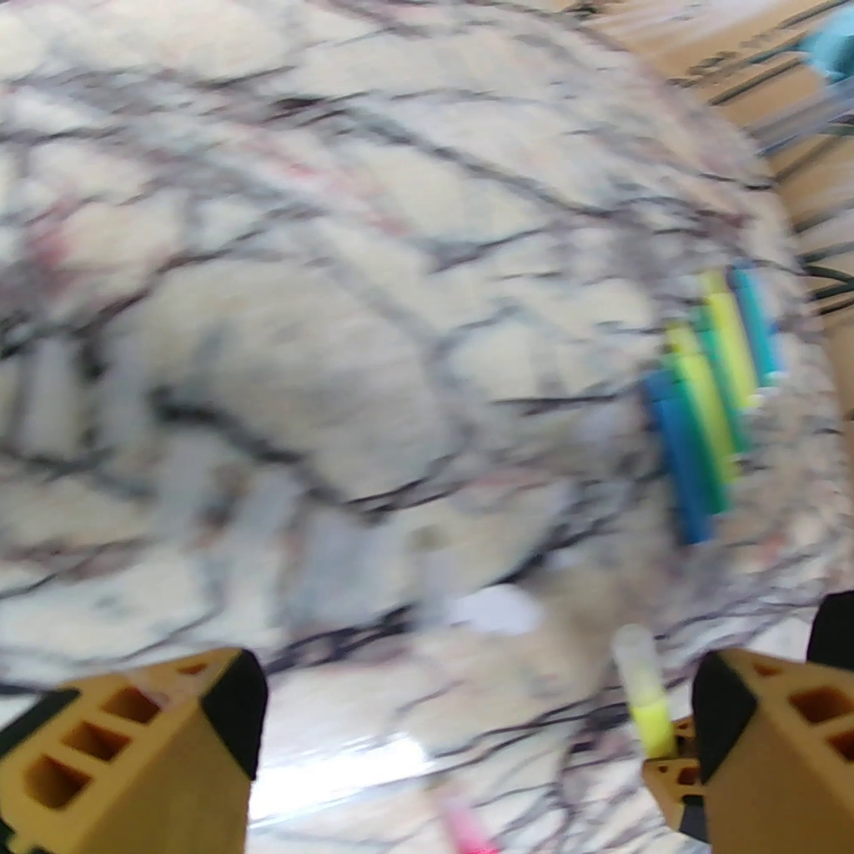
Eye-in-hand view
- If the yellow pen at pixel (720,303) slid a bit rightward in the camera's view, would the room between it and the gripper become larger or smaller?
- larger
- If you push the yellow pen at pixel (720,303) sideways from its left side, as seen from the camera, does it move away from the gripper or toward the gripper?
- away from the gripper
